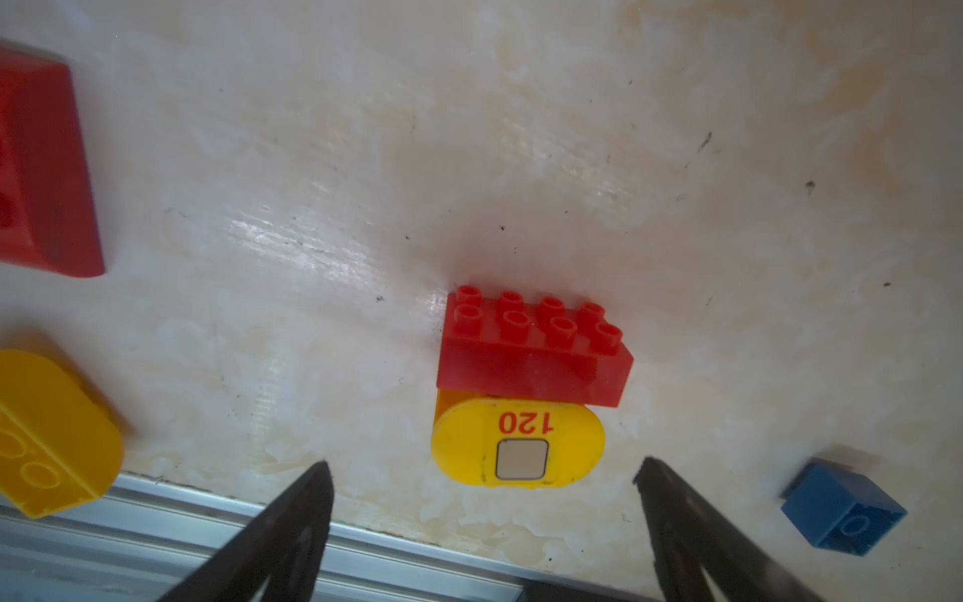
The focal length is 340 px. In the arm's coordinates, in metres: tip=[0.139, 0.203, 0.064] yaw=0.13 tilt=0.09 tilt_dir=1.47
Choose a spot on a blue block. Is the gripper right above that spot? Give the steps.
Blue block: pixel (840, 510)
Where the gripper would land: (479, 415)
Offset right in the image ≈ 0.170 m
Offset up in the image ≈ -0.069 m
Image right, in the arm's axes = (cos(yaw), sin(yaw)) = (cos(0.13), sin(0.13)) = (0.992, 0.130)
Image up, in the arm's axes = (-sin(yaw), cos(yaw)) = (-0.130, 0.992)
Move = offset right · image right + offset up · image up = 0.170 · (0.992, 0.130) + (-0.069) · (-0.130, 0.992) = (0.178, -0.046) m
Target = tip + move = (0.139, 0.203) + (0.178, -0.046) = (0.317, 0.157) m
Length of the move = √(0.178² + (-0.046)²) = 0.184 m
Lined up (within 0.02 m)? 0.184 ≥ 0.02, so no
